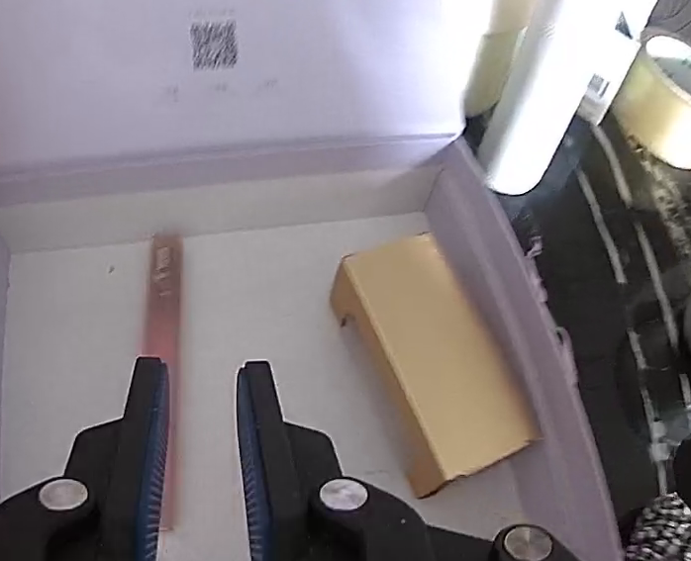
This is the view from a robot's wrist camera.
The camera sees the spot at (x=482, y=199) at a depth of 260mm.
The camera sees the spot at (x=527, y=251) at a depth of 321mm.
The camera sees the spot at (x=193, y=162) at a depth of 243mm.
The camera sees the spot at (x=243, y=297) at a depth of 271mm.
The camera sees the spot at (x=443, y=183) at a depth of 289mm.
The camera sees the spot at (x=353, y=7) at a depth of 247mm.
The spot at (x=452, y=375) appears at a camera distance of 227mm.
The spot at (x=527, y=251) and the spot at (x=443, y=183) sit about 68mm from each other.
